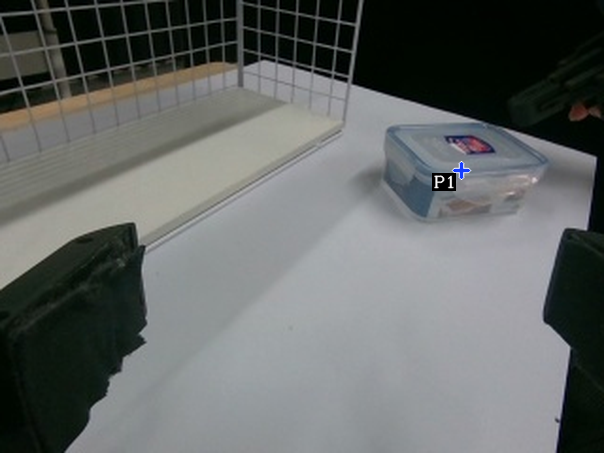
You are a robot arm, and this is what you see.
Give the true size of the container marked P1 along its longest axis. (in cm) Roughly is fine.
13 cm

